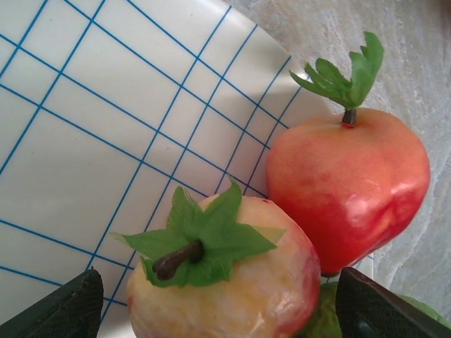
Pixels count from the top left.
Q: Taking the plate at (63, 150) as the fixed target, in which direction, right or left, must the yellow-red fruit at (224, 310) travel within the frame?
A: left
Q: Hey, in this wrist-cam shot, is the plate at (63, 150) down or up from the yellow-red fruit at (224, 310)?
A: up
Q: If the gripper travels 4.7 cm the way it's pointing, do its fingertips pass the point level with the plate at (63, 150)? Answer yes or no.
A: yes
